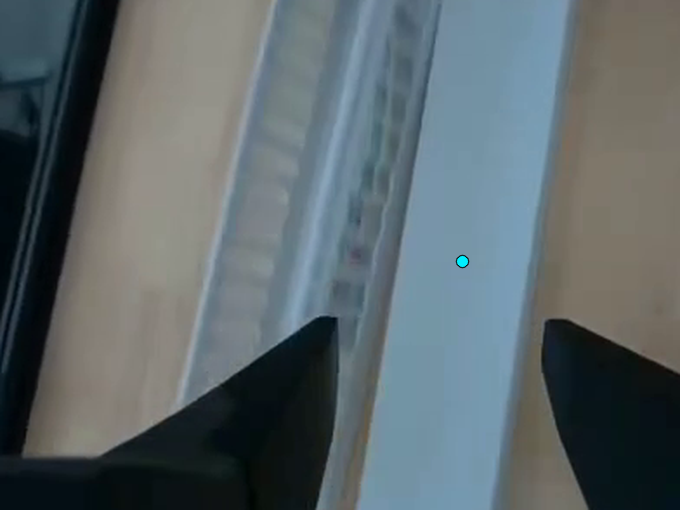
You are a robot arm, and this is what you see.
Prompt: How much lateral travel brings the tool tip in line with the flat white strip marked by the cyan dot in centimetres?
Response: 1.4 to the right

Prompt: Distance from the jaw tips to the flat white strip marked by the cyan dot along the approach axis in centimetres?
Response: 8.9

